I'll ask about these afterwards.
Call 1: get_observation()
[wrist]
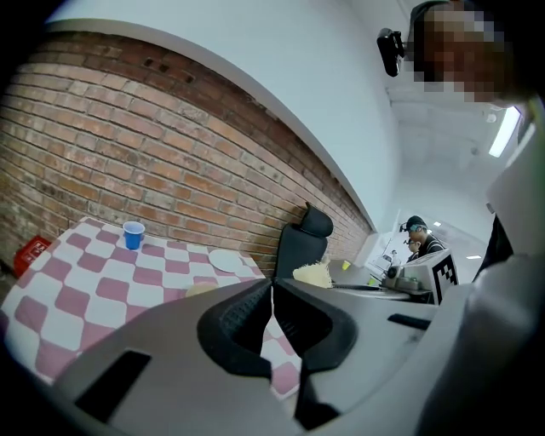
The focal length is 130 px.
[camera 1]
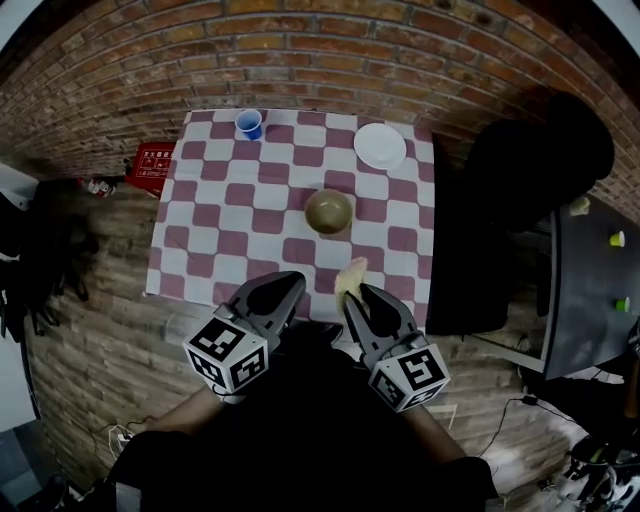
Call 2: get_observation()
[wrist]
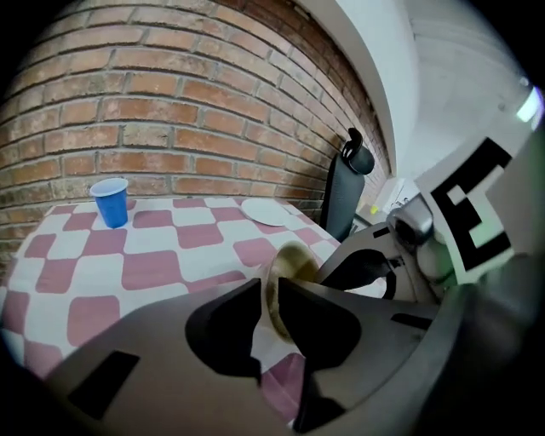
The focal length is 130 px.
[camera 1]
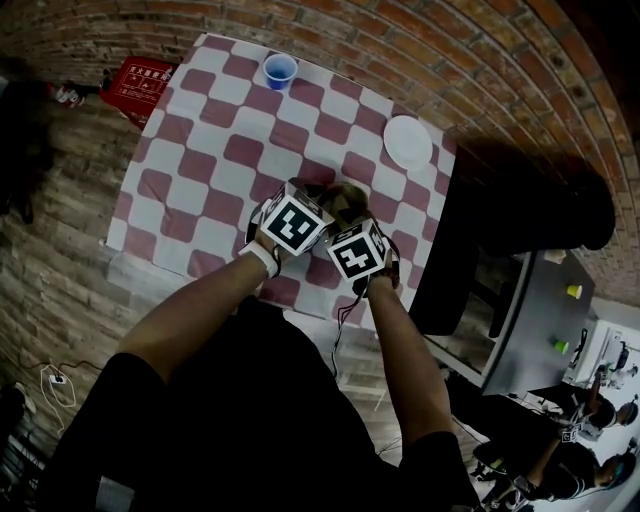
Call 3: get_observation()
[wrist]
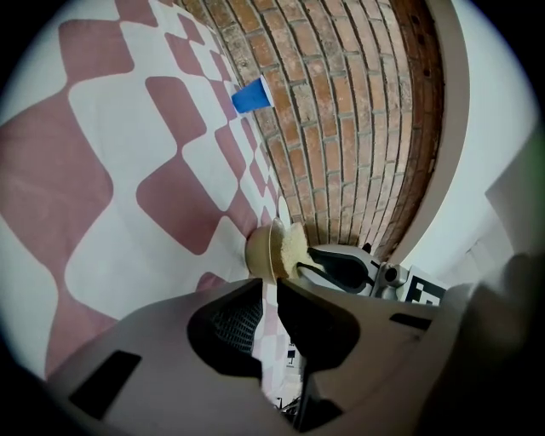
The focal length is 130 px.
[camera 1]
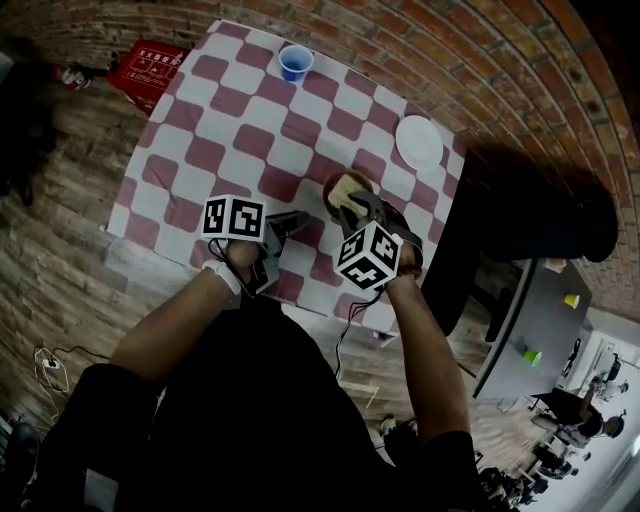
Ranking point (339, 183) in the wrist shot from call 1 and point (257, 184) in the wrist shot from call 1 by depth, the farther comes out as point (339, 183) in the wrist shot from call 1.
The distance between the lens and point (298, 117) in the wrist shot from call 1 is 452 mm.
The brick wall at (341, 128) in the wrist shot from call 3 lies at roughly 333 mm from the camera.
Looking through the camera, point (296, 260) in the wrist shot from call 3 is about 169 mm away.
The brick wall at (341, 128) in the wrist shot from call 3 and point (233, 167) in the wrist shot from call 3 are 370 mm apart.
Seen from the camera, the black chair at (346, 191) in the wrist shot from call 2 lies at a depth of 577 mm.
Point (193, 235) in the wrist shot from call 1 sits 539 mm from the camera.
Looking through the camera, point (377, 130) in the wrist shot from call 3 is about 311 mm away.
